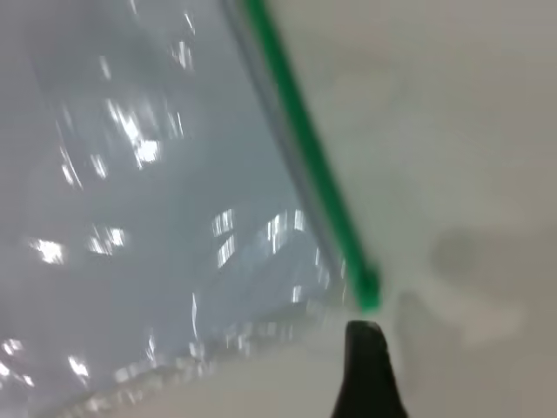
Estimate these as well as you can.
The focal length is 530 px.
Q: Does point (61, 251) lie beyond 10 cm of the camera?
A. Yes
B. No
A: A
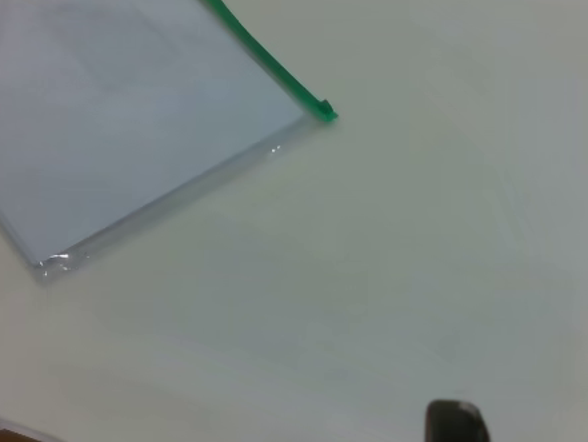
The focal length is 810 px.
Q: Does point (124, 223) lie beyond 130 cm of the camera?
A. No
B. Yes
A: A
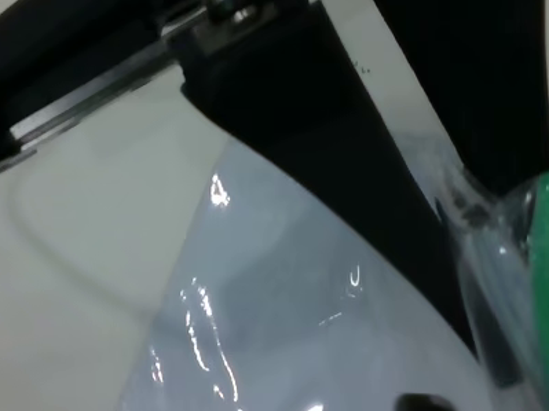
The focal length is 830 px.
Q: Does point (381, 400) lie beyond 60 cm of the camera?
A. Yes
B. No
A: B
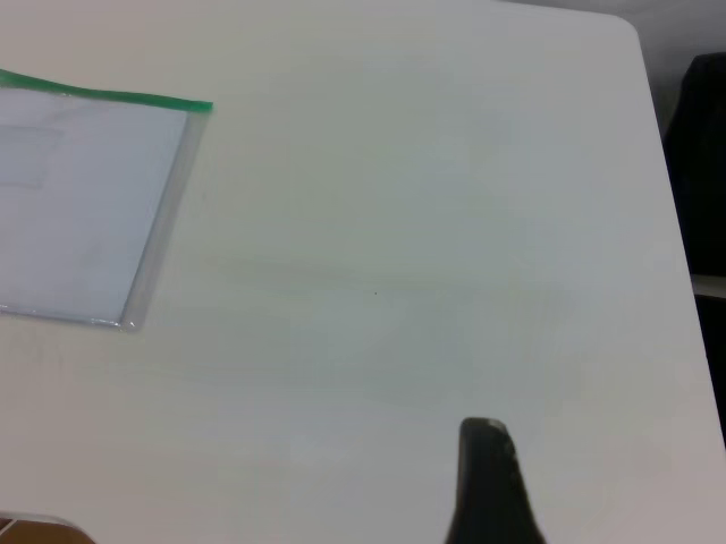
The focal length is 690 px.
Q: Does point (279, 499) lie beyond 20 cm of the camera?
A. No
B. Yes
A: B
